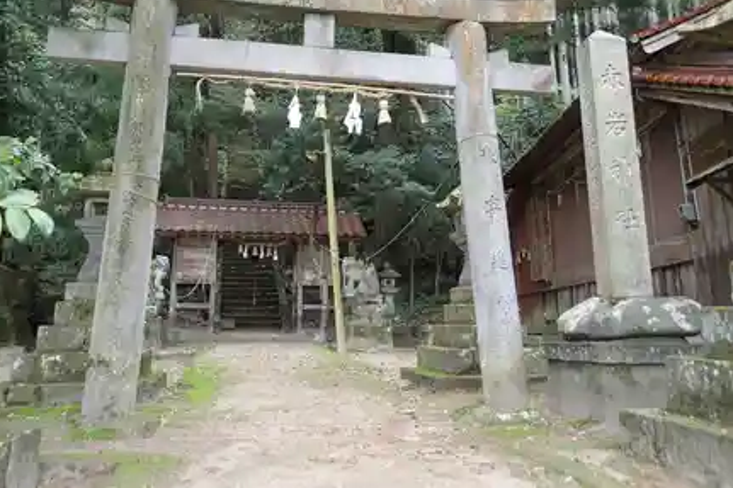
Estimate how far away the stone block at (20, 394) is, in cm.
680.5
